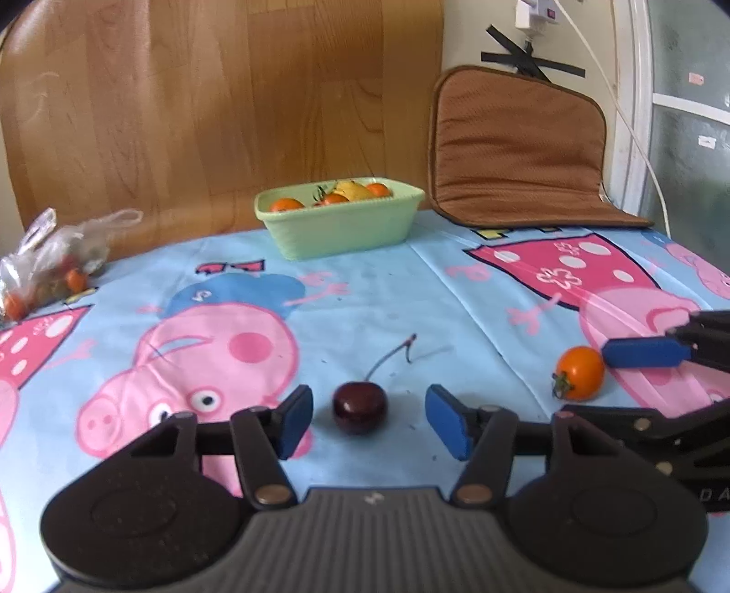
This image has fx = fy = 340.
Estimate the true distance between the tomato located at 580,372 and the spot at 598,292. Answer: 13.8 cm
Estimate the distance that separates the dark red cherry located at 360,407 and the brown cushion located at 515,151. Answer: 51.0 cm
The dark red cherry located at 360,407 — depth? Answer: 14.5 cm
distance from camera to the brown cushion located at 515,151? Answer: 47.6 cm
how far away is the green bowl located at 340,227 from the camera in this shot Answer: 31.2 cm
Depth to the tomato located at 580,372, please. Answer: 15.0 cm
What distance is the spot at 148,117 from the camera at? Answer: 34.6 cm
